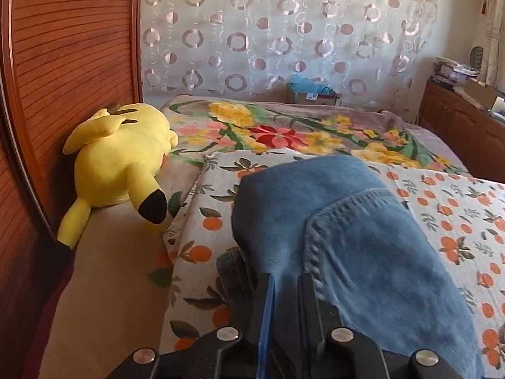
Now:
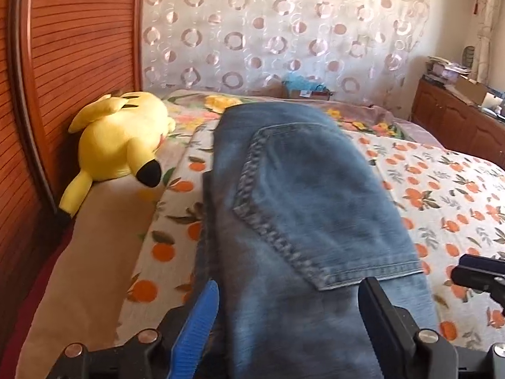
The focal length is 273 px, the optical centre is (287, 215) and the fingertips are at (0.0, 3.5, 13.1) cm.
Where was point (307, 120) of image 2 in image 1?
[357, 187]
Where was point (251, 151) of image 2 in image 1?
[307, 258]
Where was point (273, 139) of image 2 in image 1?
[330, 233]
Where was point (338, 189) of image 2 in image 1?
[412, 288]
